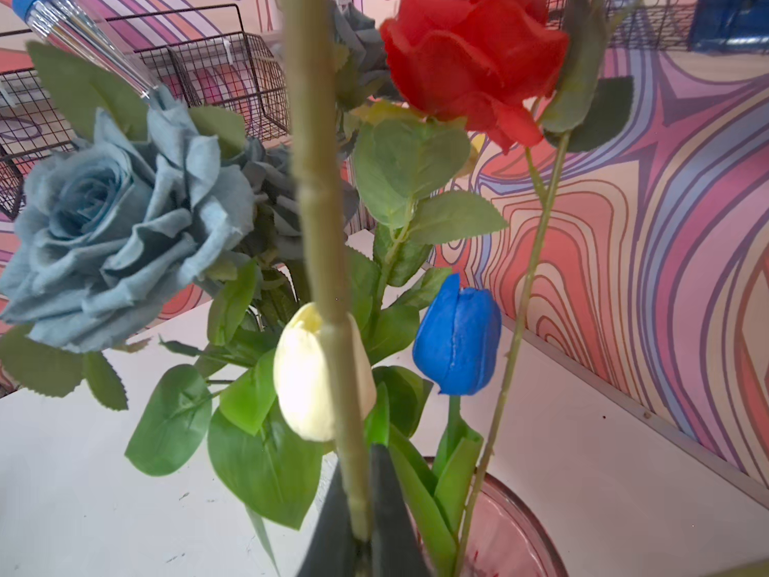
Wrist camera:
I'm curious how wide the blue tulip is. Reply in plain English. Best guess: 1.3 inches.
From the camera's point of view, which is nearer: the blue tulip or the red rose? Reply in plain English. Should be the red rose.
